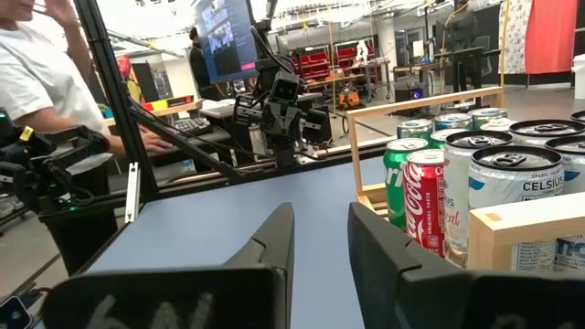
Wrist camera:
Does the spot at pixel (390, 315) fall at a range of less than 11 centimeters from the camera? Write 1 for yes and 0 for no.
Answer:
1
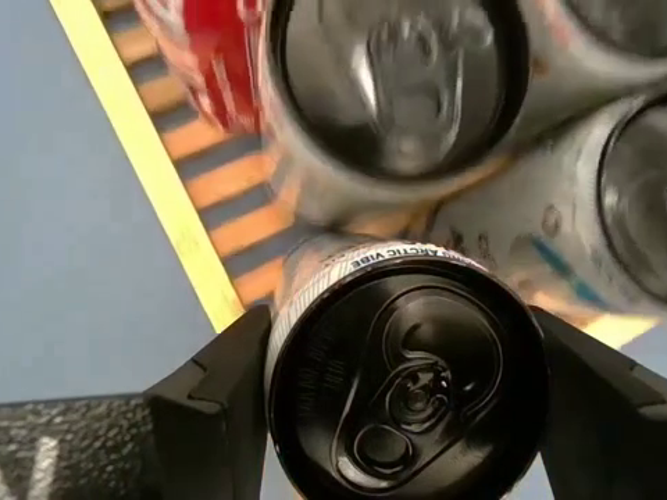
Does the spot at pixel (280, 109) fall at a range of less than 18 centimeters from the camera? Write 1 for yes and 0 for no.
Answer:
1
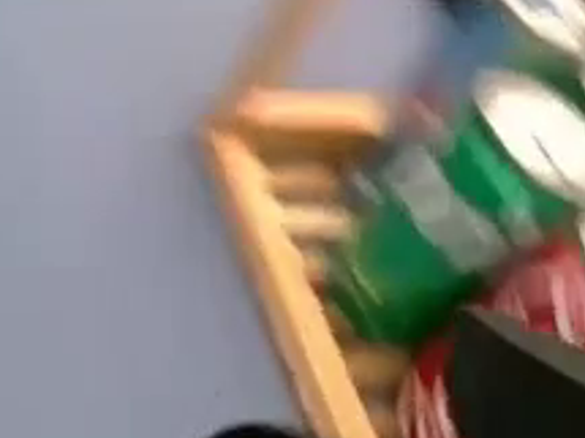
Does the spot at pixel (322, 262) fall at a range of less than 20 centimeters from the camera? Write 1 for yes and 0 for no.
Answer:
0
